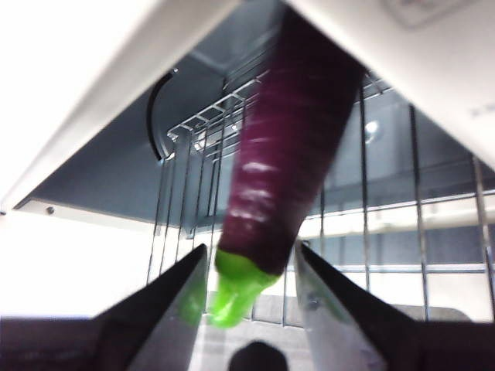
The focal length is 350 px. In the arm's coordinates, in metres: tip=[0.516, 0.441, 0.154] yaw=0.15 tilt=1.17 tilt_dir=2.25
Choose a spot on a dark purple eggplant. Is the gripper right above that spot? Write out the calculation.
Dark purple eggplant: at (290, 147)
Spot straight below the gripper: (253, 251)
Offset right in the picture: about 0.035 m
Offset up in the picture: about 0.022 m
Picture right, in the arm's axes = (cos(yaw), sin(yaw)) = (cos(0.15), sin(0.15)) = (0.989, 0.149)
Picture up, in the arm's axes = (-sin(yaw), cos(yaw)) = (-0.149, 0.989)
Move = offset right * picture right + offset up * picture up = 0.035 * (0.989, 0.149) + 0.022 * (-0.149, 0.989) = (0.031, 0.027) m
Goal = tip + move = (0.516, 0.441) + (0.031, 0.027) = (0.547, 0.468) m
Distance to move = sqrt(0.031^2 + 0.027^2) = 0.041 m
Lined up (within 0.02 m)? 0.041 >= 0.02, so no
